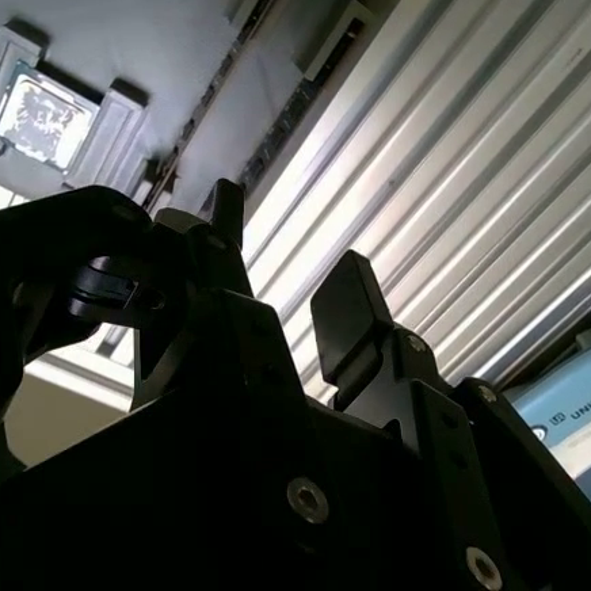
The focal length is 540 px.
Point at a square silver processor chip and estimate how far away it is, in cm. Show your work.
Pixel: (42, 119)
Edges: (25, 155), (60, 84)
Apparent size = √((60 − 25)² + (155 − 84)²) = 79 px
Physical size ≈ 3.5 cm
Depth = focal length × physical size ÷ apparent size = 540 × 3.5 ÷ 79 = 23.9 cm
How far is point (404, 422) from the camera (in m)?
0.092
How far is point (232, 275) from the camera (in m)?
0.109
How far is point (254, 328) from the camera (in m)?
0.089
